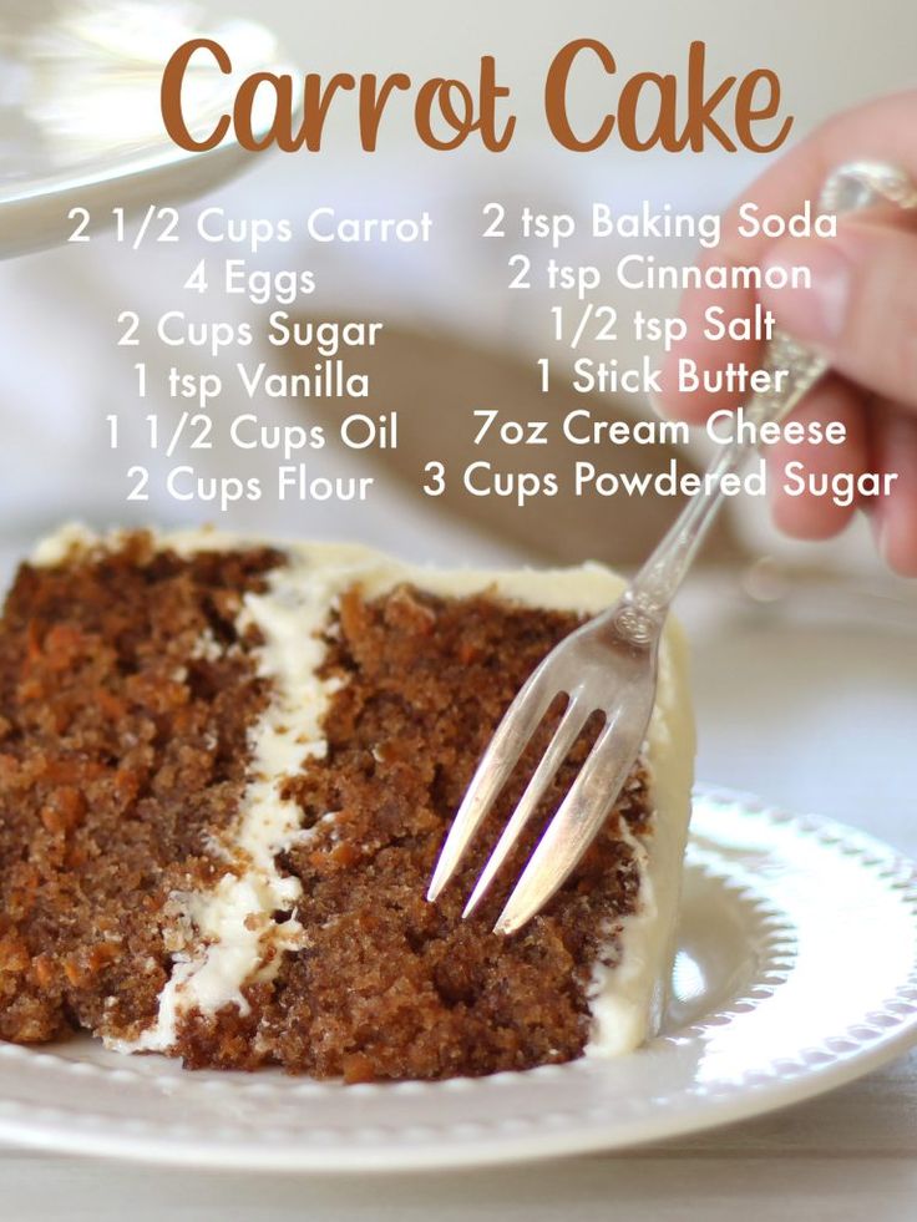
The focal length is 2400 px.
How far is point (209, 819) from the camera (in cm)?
37.2
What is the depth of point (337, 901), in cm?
35.6
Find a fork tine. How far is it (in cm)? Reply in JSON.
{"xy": [494, 774], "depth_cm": 35.2}
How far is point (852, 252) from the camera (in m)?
0.351
